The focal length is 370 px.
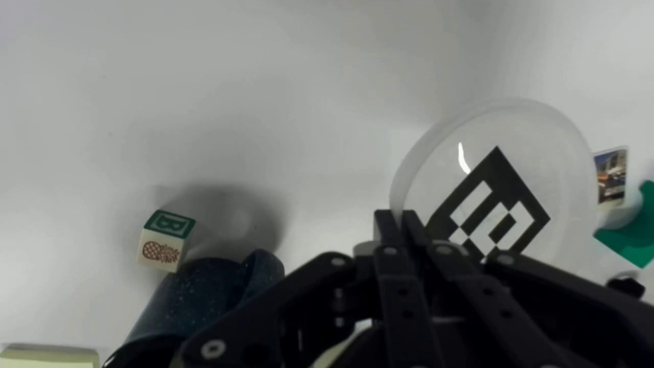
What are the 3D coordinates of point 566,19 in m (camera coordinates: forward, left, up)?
(0.247, -0.156, 0.111)

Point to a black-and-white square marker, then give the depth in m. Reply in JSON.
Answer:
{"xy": [487, 209], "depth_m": 0.187}

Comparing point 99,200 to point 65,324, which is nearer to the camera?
point 99,200

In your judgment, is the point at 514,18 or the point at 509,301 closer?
the point at 509,301

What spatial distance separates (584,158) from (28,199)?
36.5 cm

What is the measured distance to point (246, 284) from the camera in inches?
9.81

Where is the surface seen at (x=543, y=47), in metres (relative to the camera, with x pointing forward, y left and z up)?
(0.253, -0.145, 0.094)

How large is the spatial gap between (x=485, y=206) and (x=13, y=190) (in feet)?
1.055

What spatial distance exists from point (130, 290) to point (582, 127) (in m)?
0.383

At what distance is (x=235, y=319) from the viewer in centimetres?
9.4

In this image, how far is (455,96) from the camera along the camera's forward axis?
26.3 centimetres

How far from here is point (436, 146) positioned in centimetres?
17.2

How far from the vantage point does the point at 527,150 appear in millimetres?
181

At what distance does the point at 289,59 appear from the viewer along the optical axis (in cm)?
24.8

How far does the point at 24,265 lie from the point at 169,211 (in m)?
0.128

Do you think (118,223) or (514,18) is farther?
(118,223)

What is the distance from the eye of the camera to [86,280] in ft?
1.015

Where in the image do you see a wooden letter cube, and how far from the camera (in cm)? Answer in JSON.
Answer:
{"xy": [163, 240], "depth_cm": 26.6}

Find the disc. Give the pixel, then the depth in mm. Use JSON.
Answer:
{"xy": [541, 153], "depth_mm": 184}

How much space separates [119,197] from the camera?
282 millimetres
